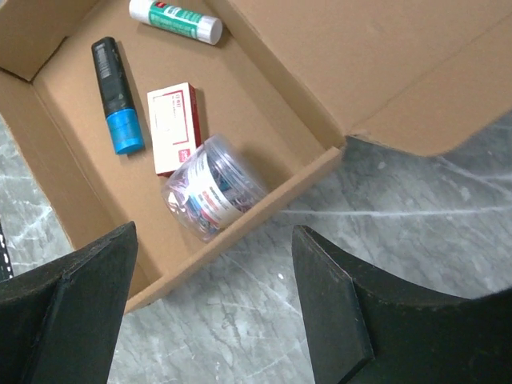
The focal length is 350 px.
1. A puck slides from the box at (173,106) horizontally toward the left border of the image. Will it go over the image's central vertical line?
Options: yes | no
no
2. Excluding the object nearer the right edge of the view, which one remains, the glue stick at (201,27) or the marker at (114,87)?
Options: the glue stick | the marker
the marker
3. To stop the marker at (114,87) from being pushed sideways into the glue stick at (201,27), which side of the marker at (114,87) should a stopper go on, left or right, as the camera sees it?
Options: left | right
right
4. If you spun the picture half a turn, which of the marker at (114,87) or the glue stick at (201,27) would sit lower in the frame?
Options: the glue stick | the marker
the glue stick
